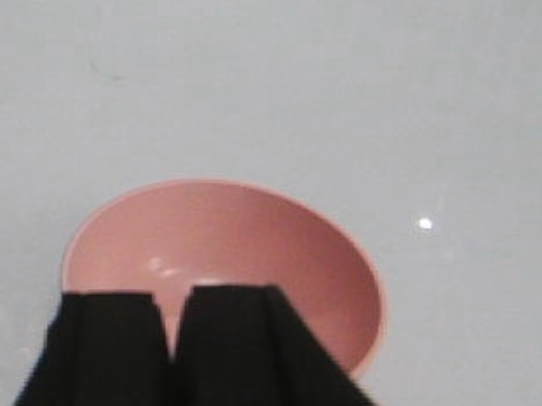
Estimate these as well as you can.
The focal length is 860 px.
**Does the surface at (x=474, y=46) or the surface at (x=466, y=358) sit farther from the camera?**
surface at (x=474, y=46)

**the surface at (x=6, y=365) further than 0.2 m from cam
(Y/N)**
Y

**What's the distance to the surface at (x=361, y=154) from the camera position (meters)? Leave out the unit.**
0.554

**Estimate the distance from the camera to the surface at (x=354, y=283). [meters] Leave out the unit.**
0.382

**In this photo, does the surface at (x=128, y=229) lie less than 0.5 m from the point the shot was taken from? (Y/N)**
Y

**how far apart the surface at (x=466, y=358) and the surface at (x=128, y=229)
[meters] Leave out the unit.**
0.169

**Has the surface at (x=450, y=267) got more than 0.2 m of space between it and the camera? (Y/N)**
Y

